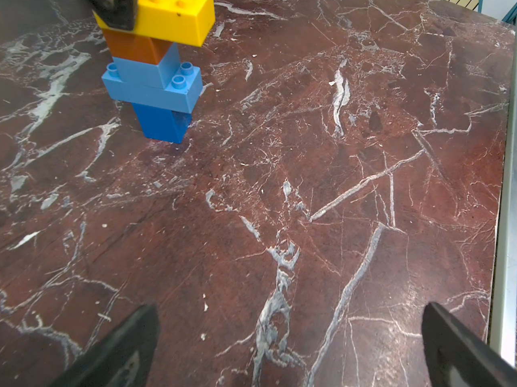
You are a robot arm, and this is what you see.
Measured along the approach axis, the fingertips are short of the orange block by 13 centimetres.
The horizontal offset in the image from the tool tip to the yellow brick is 6 centimetres left.
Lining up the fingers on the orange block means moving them 10 centimetres left and 7 centimetres up.
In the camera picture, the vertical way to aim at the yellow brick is up.
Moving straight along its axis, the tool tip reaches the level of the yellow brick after 11 centimetres.
